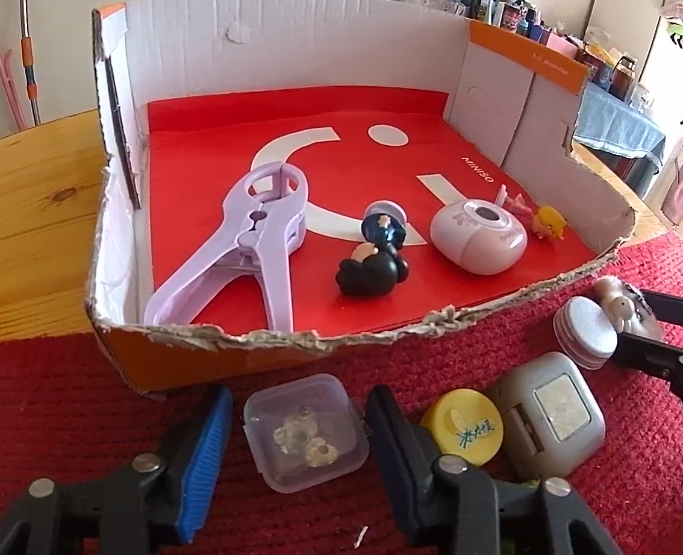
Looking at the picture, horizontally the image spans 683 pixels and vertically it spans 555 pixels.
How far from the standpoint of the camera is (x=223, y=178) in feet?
0.665

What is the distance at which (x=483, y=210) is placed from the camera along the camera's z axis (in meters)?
0.178

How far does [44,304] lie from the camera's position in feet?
0.432

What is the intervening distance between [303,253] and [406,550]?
12.9cm

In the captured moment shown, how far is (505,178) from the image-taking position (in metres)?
0.261

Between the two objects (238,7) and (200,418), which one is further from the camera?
(238,7)

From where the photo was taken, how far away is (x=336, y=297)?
0.150 meters

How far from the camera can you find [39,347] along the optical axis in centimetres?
11.5

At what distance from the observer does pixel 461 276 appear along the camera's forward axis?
17.3 cm

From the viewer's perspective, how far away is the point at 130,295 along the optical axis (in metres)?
0.121

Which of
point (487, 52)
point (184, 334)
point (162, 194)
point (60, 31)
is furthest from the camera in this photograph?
point (60, 31)

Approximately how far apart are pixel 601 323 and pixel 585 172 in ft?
0.360

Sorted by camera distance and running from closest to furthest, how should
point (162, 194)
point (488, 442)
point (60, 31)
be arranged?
point (488, 442), point (162, 194), point (60, 31)

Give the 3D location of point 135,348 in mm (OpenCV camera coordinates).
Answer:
(-55, 19, 87)

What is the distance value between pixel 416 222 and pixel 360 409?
11.5cm

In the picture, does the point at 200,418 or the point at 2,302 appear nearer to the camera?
the point at 200,418

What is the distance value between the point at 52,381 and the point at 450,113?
0.358 m

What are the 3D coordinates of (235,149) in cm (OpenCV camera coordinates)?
(-6.8, -8.5, 22.7)

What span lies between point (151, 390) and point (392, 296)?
0.336ft

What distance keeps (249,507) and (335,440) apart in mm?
35

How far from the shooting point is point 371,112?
0.289 meters

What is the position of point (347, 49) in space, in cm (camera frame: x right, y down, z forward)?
(0.9, -17.6, 24.7)

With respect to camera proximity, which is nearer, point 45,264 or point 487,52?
point 45,264
